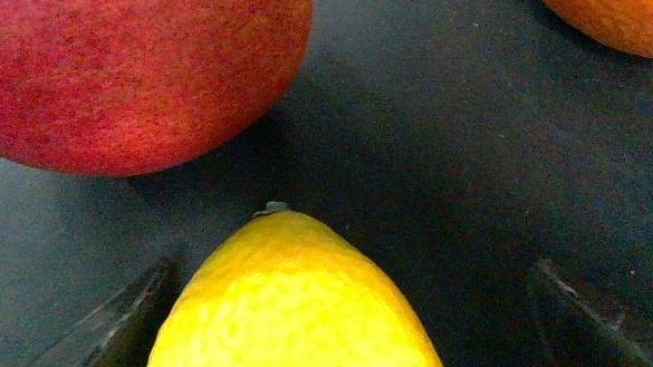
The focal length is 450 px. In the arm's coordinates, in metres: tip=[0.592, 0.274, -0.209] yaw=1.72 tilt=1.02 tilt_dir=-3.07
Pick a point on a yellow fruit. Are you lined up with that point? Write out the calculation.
Yellow fruit: at (289, 338)
Where the gripper would land if it went straight down: (348, 275)
Gap right in the image ≈ -0.016 m
Gap up in the image ≈ -0.019 m
Image right, in the arm's axes = (cos(yaw), sin(yaw)) = (cos(1.72), sin(1.72)) = (-0.149, 0.989)
Image up, in the arm's axes = (-sin(yaw), cos(yaw)) = (-0.989, -0.149)
Move = gap right × image right + gap up × image up = -0.016 × (-0.149, 0.989) + (-0.019) × (-0.989, -0.149) = (0.021, -0.013) m
Goal = tip + move = (0.592, 0.274) + (0.021, -0.013) = (0.613, 0.261) m
Length of the move = √(0.021² + (-0.013)²) = 0.025 m
Lined up (within 0.02 m)? 0.025 ≥ 0.02, so no
